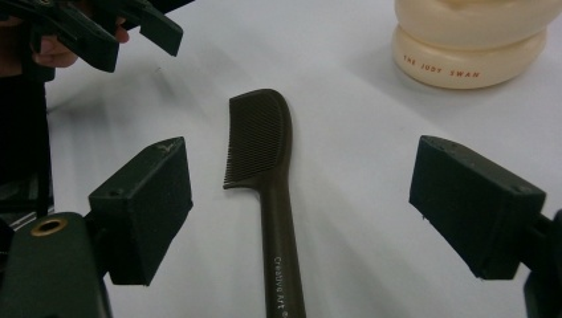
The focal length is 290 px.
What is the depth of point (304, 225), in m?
0.173
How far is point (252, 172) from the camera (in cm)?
19.5
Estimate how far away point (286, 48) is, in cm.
30.3
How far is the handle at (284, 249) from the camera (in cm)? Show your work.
True span ≈ 1.6 cm
Endpoints: (264, 251), (296, 249)
Apparent span = √((296 − 264)² + (251 − 249)²) = 32 px
Distance = focal length × true span ÷ apparent span = 290 × 1.6 ÷ 32 = 14.5 cm
